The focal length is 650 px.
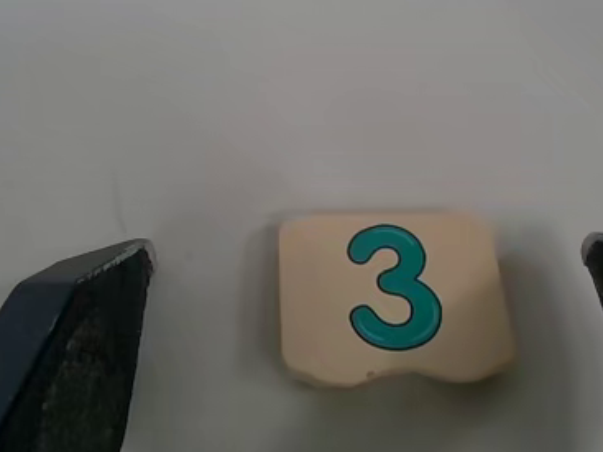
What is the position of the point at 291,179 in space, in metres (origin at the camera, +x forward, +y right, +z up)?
(0.114, -0.002, 0.008)

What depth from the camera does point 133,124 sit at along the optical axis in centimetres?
11.7

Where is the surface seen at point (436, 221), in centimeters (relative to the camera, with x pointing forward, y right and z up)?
(11.1, 2.3, 0.1)

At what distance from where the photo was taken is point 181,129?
117 mm

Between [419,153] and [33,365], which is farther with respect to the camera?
[419,153]

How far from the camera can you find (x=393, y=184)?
115 mm

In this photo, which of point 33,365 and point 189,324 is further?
point 189,324

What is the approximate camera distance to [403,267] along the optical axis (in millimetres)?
106

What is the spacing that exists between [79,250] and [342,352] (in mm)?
45

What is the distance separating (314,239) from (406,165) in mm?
23

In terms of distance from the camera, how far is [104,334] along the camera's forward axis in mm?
81

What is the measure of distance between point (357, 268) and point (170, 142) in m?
0.041

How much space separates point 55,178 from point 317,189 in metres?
0.045

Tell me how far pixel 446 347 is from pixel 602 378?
2.6 cm

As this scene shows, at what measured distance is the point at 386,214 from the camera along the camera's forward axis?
11.1 cm

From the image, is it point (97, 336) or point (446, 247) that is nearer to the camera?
point (97, 336)

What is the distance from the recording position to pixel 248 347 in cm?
10.2

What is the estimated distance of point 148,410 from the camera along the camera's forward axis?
97 millimetres

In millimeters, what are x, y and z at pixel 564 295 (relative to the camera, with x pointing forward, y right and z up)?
(109, 44, -12)

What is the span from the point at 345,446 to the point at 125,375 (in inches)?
1.32

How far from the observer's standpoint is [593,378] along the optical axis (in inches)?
4.06
